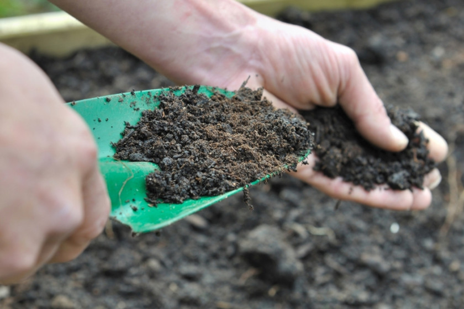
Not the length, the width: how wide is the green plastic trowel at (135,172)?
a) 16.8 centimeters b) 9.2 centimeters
b
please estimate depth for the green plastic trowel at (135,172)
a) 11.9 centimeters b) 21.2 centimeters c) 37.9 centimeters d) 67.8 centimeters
c
